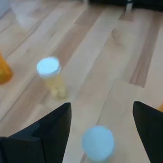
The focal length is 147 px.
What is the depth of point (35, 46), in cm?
28.7
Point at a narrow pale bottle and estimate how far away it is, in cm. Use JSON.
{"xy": [51, 78], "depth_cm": 17.1}
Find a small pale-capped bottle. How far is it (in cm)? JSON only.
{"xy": [98, 143], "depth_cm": 11.8}
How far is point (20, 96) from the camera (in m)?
0.223
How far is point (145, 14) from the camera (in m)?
0.326
